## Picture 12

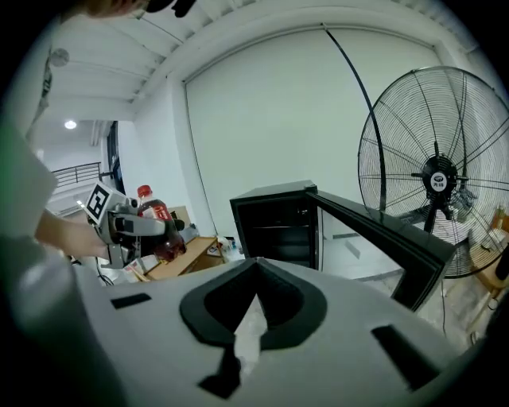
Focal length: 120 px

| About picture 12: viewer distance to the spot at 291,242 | 83cm |
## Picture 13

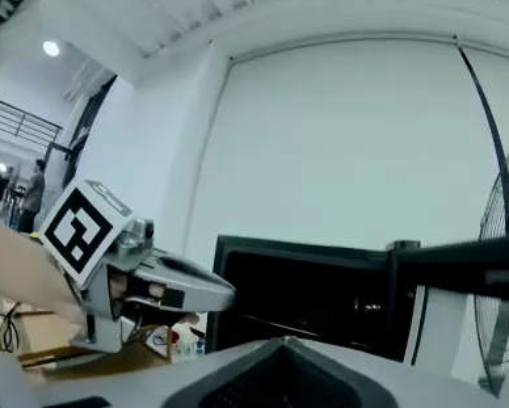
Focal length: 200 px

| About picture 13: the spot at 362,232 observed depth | 80cm |
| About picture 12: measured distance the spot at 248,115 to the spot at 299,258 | 129cm |
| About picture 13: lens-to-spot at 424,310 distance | 16cm |
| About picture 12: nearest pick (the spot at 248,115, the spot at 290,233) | The spot at 290,233 |
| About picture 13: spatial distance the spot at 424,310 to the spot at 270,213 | 89cm |
